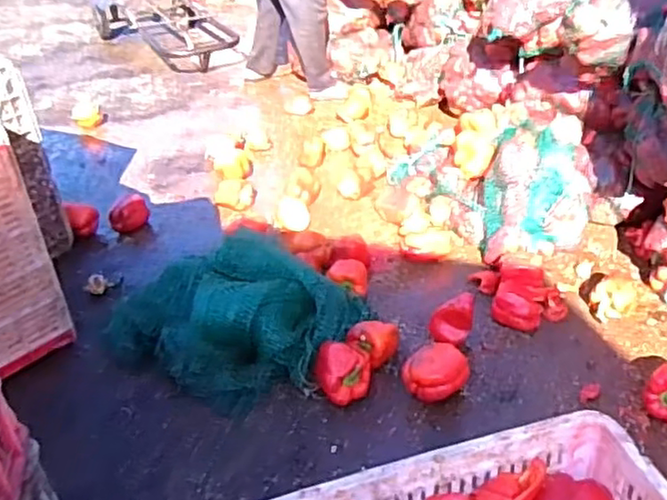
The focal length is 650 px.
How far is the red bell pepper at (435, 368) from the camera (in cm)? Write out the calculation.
Edges: (401, 372), (470, 372)
True size ≈ 12.9 cm
Apparent size = 470 − 401 = 69 px
Distance = focal length × true size ÷ apparent size = 650 × 12.9 ÷ 69 = 121.5 cm
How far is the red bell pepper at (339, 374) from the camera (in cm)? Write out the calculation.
Edges: (341, 341), (341, 407)
True size ≈ 12.2 cm
Apparent size = 407 − 341 = 66 px
Distance = focal length × true size ÷ apparent size = 650 × 12.2 ÷ 66 = 120.2 cm
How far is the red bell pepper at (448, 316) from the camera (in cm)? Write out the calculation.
Edges: (460, 293), (460, 347)
True size ≈ 10.8 cm
Apparent size = 347 − 293 = 54 px
Distance = focal length × true size ÷ apparent size = 650 × 10.8 ÷ 54 = 130.0 cm
